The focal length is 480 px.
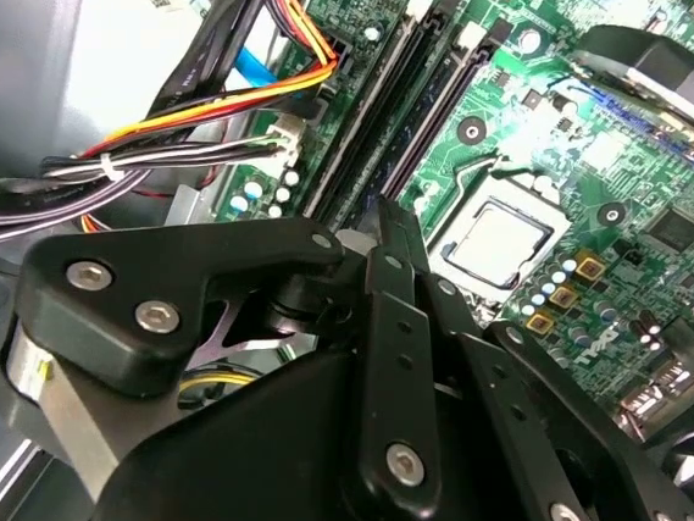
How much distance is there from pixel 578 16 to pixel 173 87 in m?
0.145

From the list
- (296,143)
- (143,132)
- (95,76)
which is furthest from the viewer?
(95,76)

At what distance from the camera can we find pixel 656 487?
0.084 meters

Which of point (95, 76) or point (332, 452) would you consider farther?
point (95, 76)

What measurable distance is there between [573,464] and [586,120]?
0.147 metres

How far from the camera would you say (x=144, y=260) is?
0.081 meters

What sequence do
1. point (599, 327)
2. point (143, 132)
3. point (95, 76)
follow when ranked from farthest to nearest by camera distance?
1. point (599, 327)
2. point (95, 76)
3. point (143, 132)

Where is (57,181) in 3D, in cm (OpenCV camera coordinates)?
(-9.5, -2.6, 15.8)

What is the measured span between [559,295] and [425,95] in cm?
11.6

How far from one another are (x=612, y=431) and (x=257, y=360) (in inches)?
7.70

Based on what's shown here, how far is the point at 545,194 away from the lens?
0.207m

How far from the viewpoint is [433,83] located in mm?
181

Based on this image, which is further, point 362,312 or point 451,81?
point 451,81

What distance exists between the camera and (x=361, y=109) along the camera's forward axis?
18.9 centimetres

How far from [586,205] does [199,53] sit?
16.9cm

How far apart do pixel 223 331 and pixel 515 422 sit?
0.194ft

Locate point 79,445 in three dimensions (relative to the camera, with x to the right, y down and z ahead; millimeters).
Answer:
(-38, 26, 68)

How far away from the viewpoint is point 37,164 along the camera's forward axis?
0.784 feet

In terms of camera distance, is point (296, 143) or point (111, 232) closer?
point (111, 232)

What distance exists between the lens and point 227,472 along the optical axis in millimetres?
59

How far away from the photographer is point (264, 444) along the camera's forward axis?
65 mm

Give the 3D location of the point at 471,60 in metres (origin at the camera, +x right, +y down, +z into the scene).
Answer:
(0.046, -0.073, 0.176)

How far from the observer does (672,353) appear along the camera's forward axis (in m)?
0.244
